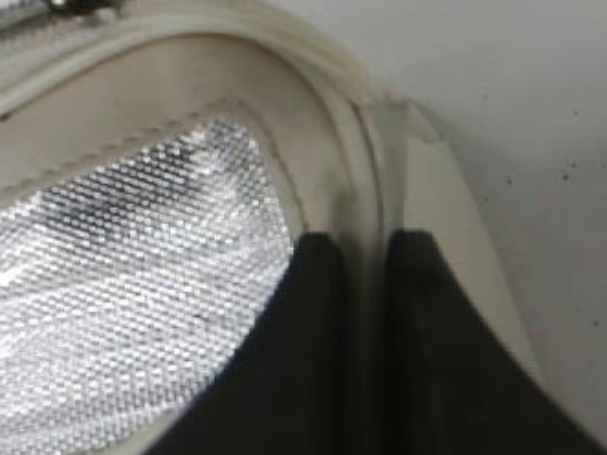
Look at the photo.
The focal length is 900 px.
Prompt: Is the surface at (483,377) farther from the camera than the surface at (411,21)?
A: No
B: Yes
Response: A

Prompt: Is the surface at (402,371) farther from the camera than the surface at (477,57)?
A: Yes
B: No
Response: B

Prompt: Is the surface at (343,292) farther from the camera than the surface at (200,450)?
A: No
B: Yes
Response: B

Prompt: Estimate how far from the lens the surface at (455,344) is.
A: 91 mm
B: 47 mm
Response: A

